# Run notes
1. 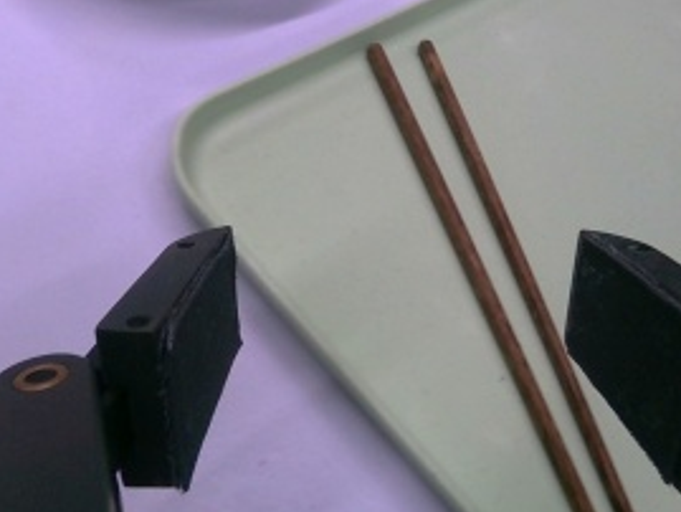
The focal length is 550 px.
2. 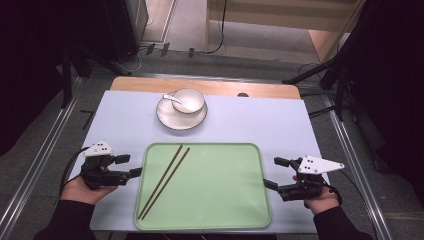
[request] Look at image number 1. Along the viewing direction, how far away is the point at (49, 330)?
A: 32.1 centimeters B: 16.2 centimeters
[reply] B
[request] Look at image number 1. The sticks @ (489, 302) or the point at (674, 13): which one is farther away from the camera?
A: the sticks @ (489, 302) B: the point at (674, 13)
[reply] B
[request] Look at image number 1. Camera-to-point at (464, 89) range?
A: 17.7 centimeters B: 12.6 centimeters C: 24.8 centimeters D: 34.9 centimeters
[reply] C
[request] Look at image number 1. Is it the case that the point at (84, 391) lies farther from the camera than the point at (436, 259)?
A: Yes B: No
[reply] B
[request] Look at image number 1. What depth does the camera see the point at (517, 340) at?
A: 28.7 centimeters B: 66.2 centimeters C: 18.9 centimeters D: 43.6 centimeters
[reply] C
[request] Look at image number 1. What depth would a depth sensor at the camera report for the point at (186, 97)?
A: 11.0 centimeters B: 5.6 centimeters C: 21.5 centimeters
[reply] C
